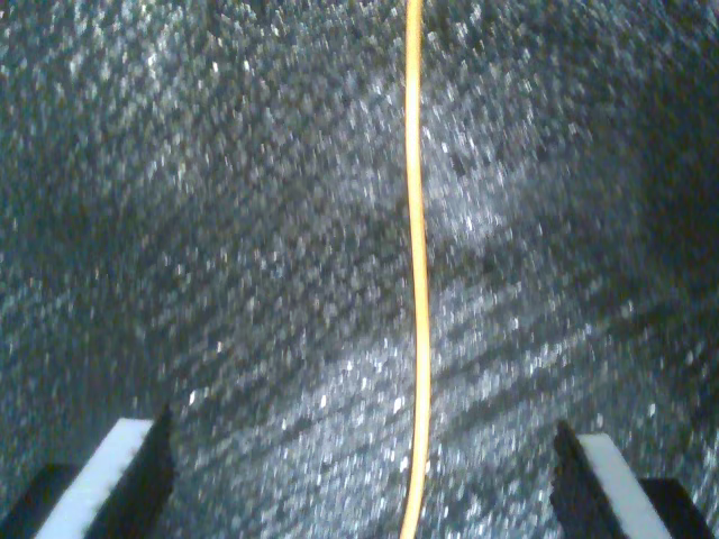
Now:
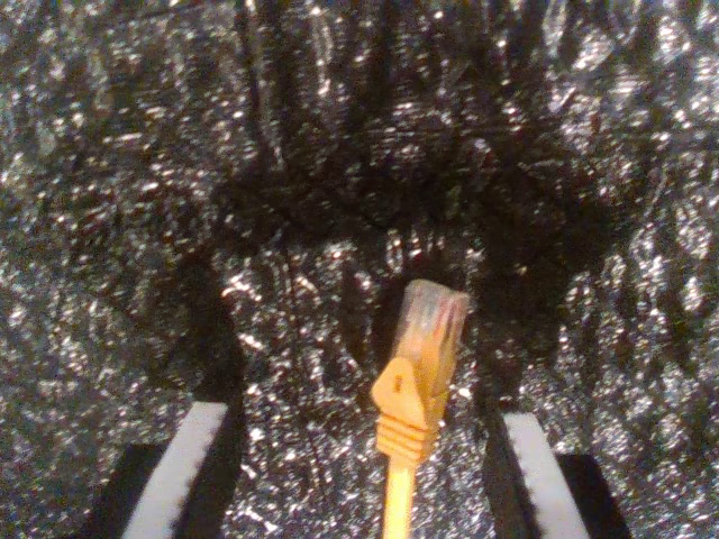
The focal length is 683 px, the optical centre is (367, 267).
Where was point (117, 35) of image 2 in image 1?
out of view
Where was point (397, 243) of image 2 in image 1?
out of view
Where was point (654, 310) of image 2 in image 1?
out of view
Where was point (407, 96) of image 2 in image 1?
out of view
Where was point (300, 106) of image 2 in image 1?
out of view
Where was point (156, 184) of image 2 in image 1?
out of view
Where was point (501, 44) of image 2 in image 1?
out of view
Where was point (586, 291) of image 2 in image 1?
out of view
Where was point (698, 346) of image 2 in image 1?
out of view
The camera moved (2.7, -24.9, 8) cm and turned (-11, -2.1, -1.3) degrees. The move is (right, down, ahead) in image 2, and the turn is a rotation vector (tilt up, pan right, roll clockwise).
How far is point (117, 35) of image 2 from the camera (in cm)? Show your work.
Same point in image 1: out of view, so can't triangulate
Estimated depth: about 11.7 cm
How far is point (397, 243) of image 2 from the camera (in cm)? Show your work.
Same point in image 1: out of view, so can't triangulate
Estimated depth: about 13.4 cm
